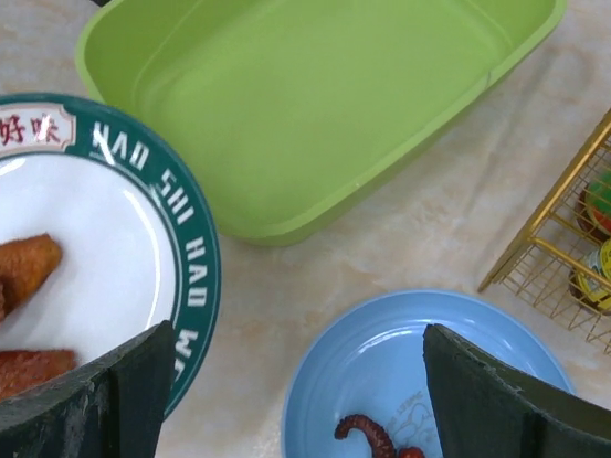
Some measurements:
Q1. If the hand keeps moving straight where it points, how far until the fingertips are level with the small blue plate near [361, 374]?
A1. 0.086 m

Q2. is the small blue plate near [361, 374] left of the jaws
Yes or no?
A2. no

